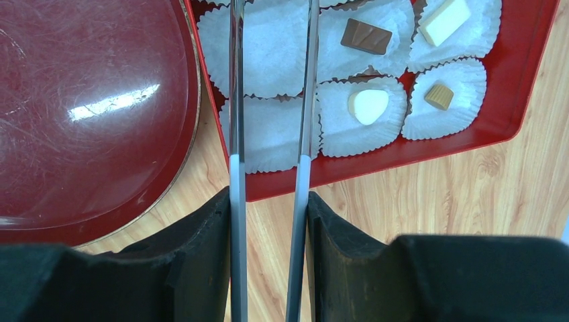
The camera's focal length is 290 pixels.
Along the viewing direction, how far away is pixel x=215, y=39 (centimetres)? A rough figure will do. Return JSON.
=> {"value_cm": 21}
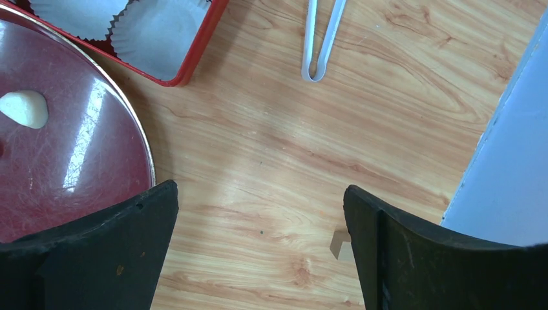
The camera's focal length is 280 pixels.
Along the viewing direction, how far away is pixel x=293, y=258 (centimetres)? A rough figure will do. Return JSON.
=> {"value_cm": 33}
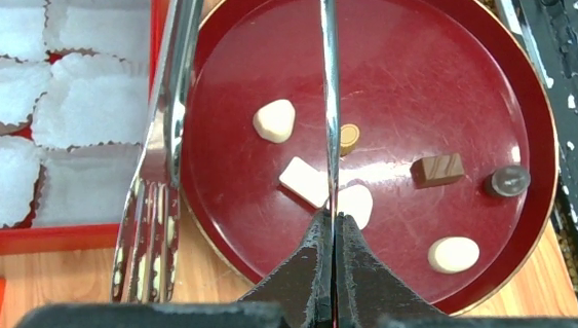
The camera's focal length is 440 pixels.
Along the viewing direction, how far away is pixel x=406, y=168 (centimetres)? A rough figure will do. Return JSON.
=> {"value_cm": 34}
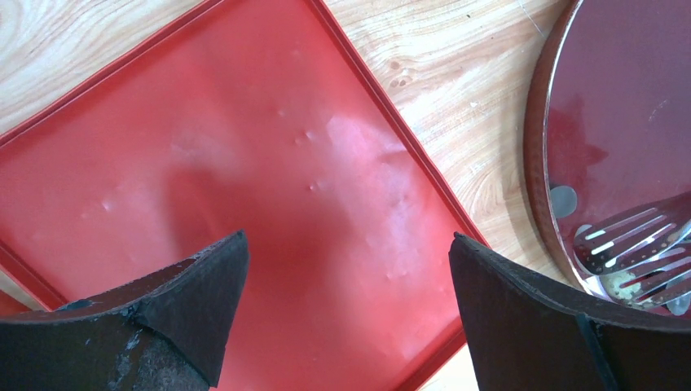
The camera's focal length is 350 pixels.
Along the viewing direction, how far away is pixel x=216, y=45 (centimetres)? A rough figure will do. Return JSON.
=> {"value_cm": 18}
